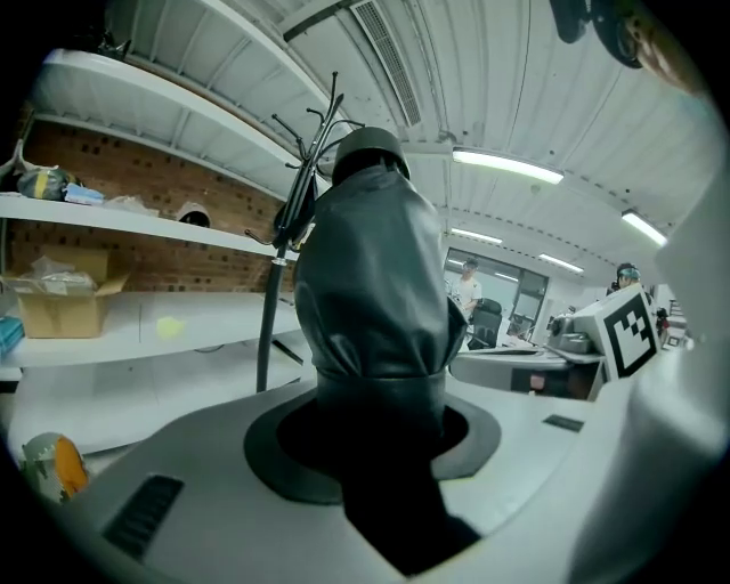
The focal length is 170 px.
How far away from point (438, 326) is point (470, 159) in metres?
2.16

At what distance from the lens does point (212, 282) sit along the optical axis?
100.5cm

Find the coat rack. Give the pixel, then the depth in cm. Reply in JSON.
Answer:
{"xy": [276, 286], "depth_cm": 59.2}

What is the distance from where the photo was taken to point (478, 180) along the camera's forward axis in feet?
7.23

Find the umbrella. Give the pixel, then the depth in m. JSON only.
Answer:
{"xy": [376, 286], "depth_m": 0.066}

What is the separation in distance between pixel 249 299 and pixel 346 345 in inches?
53.65

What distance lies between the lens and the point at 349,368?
0.07m

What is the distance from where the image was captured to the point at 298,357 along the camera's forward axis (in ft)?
4.53

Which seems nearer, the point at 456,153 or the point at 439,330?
the point at 439,330

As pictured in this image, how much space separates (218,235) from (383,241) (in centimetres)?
72.7

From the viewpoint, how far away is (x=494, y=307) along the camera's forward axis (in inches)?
81.95

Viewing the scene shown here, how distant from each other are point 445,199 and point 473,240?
7.486 ft

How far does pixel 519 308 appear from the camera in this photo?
13.722 feet

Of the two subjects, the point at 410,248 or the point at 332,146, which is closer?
the point at 410,248

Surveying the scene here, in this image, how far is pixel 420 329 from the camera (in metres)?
0.07

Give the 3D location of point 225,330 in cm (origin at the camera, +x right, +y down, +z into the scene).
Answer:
(-66.6, 18.8, 66.3)

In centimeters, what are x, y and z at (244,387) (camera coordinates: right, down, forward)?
(-74.3, 58.9, 83.2)

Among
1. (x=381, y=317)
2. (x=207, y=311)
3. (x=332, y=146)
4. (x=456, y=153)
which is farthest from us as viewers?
(x=456, y=153)

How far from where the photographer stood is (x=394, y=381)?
0.06 metres
